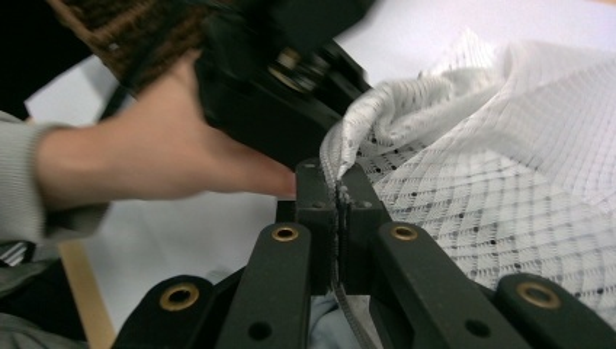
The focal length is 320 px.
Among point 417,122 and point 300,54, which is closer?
point 300,54

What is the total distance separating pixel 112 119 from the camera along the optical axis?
6.83 inches

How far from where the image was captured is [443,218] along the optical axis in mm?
205

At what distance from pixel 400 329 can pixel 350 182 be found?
3.9 centimetres

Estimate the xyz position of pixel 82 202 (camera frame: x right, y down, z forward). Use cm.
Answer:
(-13.1, 1.7, 18.3)

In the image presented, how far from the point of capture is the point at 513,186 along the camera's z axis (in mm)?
210

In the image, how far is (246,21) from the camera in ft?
0.397

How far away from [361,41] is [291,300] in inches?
13.62

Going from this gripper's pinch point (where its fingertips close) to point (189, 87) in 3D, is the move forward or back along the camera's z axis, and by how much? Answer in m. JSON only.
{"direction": "forward", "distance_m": 0.041}

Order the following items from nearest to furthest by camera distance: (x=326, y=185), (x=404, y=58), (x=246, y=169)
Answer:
(x=326, y=185) → (x=246, y=169) → (x=404, y=58)

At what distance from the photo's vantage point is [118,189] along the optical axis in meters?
0.170

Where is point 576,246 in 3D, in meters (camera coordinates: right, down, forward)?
(0.160, 0.043, 0.186)

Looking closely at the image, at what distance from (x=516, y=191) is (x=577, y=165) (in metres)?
0.045

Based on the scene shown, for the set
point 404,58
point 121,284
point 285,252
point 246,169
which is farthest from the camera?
point 404,58

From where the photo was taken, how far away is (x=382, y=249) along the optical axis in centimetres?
6.8

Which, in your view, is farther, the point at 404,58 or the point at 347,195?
the point at 404,58

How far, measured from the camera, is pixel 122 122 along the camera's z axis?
0.542 feet

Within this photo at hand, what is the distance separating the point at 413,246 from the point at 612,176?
0.718 feet

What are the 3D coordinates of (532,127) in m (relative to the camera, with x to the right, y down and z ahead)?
(0.163, -0.034, 0.227)

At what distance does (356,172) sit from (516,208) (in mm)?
162

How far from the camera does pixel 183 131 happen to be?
15.2 cm

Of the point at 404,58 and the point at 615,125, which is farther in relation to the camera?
the point at 404,58

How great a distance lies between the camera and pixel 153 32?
256mm

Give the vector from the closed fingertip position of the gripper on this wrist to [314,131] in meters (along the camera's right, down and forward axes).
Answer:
(-0.006, -0.023, 0.008)

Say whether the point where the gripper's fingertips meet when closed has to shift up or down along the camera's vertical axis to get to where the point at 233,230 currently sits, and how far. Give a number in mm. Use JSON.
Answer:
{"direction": "down", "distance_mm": 39}

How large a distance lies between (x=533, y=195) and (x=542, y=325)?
0.627 feet

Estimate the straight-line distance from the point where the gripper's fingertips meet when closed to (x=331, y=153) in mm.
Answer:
18
